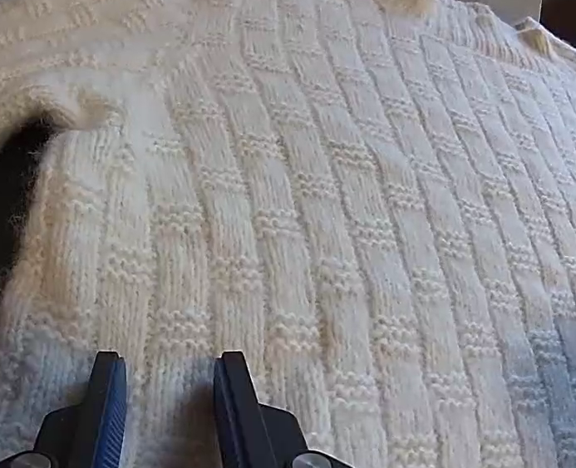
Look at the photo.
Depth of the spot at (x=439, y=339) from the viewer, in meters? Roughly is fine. 0.15 meters from the camera.
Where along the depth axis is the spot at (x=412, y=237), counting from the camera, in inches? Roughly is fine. The spot at (x=412, y=237) sits about 7 inches away.
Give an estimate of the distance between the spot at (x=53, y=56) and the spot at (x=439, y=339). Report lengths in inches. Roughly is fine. Approximately 7 inches.
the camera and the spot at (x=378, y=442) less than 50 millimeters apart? no
